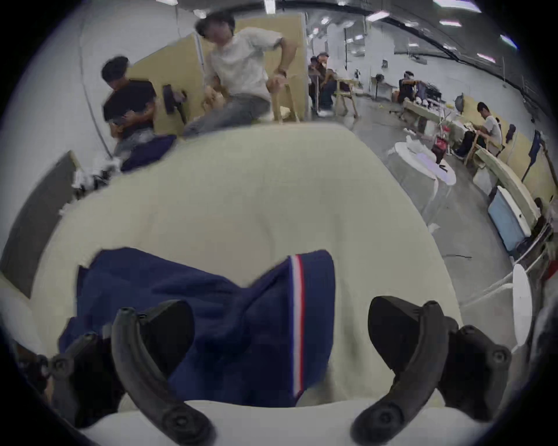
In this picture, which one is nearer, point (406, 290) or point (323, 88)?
point (406, 290)

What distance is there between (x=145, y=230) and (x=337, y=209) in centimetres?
38.9

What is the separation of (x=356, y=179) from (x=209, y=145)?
51.9cm

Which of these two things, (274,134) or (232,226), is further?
(274,134)

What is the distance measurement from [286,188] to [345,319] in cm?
25.4

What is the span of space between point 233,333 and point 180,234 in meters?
0.204

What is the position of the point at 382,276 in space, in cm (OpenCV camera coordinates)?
(14.4, 7.4, 19.4)

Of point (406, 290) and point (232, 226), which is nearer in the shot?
point (406, 290)

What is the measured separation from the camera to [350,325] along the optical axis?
15.9 cm

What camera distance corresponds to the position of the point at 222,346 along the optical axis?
5.17 inches

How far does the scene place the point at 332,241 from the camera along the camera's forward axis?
0.780 ft

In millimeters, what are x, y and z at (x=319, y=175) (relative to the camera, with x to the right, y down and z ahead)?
(91, -108, 353)

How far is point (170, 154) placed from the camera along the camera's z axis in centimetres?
55.6

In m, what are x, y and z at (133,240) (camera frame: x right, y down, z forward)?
(-0.306, 0.037, 0.260)

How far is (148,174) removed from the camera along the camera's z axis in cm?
46.7

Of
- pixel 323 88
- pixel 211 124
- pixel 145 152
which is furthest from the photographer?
pixel 323 88

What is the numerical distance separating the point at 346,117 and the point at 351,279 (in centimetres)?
303.2

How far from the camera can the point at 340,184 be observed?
330 millimetres

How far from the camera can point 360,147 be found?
46.2 centimetres

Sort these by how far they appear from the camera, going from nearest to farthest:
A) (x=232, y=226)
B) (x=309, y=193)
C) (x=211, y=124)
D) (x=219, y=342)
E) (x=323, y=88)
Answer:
(x=219, y=342), (x=232, y=226), (x=309, y=193), (x=211, y=124), (x=323, y=88)

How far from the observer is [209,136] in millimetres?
630

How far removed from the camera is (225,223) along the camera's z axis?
0.275 m

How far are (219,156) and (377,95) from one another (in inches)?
284.87
